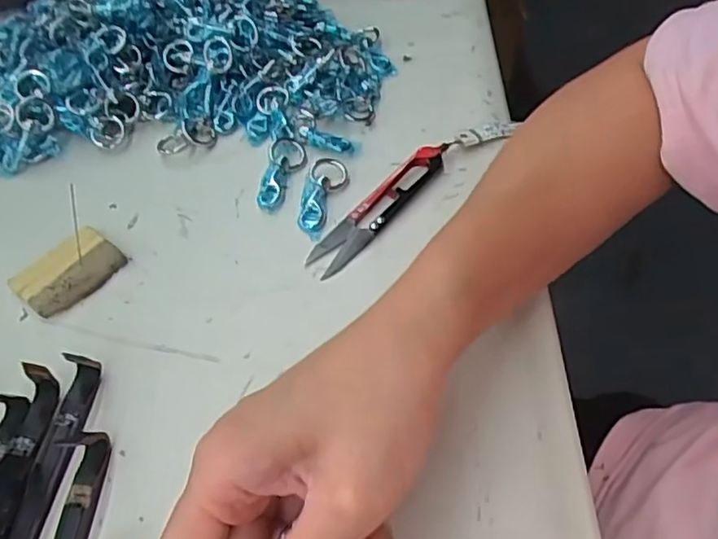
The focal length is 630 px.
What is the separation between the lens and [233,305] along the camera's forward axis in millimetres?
333

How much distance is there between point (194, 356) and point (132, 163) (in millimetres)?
160

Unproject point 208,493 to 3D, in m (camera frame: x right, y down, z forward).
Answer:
(-0.049, 0.073, 0.206)

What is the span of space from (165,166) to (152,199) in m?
0.028

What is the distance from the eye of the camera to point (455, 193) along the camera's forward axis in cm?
36.8

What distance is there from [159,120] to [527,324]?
0.282 meters

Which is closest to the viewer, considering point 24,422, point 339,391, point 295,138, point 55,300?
point 339,391

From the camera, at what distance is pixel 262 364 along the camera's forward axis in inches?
12.25

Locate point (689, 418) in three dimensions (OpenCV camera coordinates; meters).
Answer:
(0.198, 0.089, 0.379)

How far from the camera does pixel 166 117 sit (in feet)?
1.411

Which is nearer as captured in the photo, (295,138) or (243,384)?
(243,384)

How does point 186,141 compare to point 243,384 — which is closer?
point 243,384

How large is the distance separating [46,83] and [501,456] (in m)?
0.371

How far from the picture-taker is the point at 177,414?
29.9 centimetres

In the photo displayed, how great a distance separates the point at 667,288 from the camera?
1.385 ft

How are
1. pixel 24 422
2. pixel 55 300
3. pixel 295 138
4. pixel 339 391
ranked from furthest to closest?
pixel 295 138, pixel 55 300, pixel 24 422, pixel 339 391

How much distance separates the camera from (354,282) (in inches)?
13.15

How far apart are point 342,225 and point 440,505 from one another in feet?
0.530

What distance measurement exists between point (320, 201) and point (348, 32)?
162 mm

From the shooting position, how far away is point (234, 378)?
0.308 meters

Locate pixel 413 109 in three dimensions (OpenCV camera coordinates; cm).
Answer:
(3.5, -10.4, 41.3)

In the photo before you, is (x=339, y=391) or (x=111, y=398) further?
(x=111, y=398)

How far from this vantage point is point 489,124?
0.394 m
